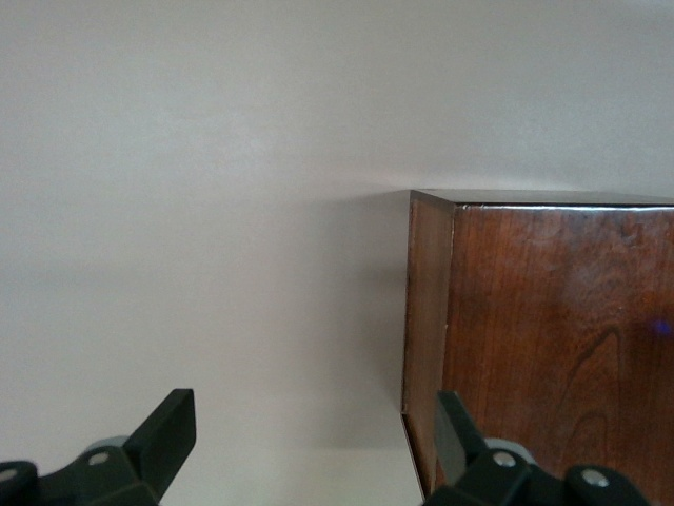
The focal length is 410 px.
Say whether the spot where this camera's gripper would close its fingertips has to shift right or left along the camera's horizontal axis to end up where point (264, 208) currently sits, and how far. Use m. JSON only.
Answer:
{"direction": "left", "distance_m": 0.094}

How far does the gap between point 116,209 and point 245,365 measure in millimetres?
288

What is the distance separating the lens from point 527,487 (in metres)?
0.10

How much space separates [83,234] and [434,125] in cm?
50.6

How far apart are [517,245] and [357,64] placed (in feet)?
1.05

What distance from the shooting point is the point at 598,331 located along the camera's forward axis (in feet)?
1.24

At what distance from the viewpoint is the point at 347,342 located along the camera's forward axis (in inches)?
23.85

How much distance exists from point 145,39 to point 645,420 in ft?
2.34

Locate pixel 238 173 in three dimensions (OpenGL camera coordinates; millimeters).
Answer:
(-138, 114, -552)

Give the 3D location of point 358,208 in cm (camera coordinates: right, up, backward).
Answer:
(2.5, 6.8, -56.4)

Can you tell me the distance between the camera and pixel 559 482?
0.10 metres

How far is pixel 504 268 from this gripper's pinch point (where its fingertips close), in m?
0.26

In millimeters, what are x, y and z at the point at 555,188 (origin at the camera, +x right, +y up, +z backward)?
(298, 96, -561)

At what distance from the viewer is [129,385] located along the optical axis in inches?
24.28

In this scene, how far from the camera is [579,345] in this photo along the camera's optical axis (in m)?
0.38

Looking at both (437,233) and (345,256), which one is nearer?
(437,233)

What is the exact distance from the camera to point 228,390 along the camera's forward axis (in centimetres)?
62.0

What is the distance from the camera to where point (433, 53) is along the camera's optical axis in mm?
524

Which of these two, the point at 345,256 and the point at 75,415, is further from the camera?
the point at 75,415

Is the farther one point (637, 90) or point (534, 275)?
point (637, 90)

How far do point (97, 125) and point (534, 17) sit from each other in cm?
58.6

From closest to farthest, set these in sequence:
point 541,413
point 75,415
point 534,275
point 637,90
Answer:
1. point 534,275
2. point 541,413
3. point 637,90
4. point 75,415

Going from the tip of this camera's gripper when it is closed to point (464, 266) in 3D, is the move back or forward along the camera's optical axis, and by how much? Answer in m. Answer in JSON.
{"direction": "forward", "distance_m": 0.198}

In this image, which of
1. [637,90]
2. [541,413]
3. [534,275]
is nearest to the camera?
[534,275]

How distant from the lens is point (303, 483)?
657mm

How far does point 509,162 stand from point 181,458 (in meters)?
0.54

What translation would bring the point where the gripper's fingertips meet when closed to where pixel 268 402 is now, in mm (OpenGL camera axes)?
(-101, -160, -461)
